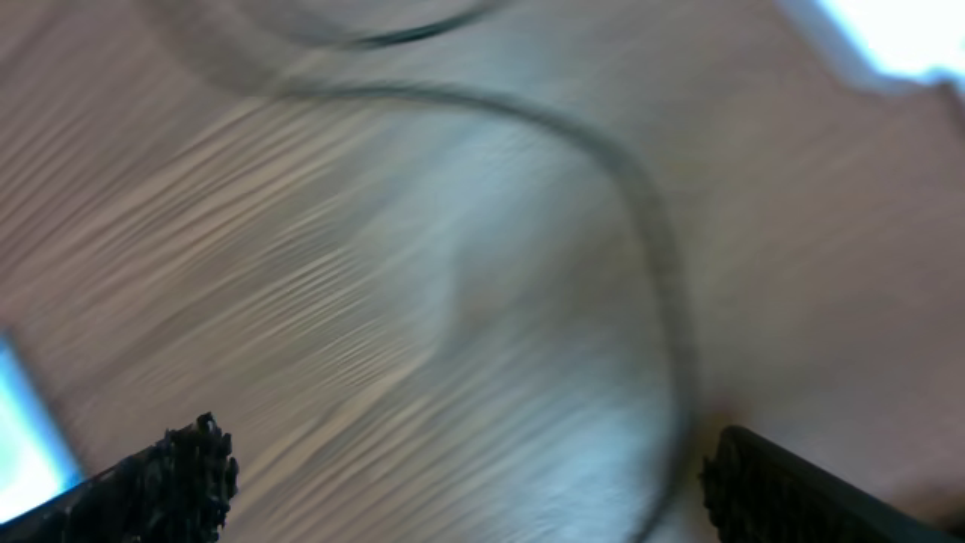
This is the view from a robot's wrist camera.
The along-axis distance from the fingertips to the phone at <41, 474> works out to 14.5 cm.
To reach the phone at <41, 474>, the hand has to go left.
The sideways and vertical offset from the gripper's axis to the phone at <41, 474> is 26.9 cm left and 16.7 cm down.
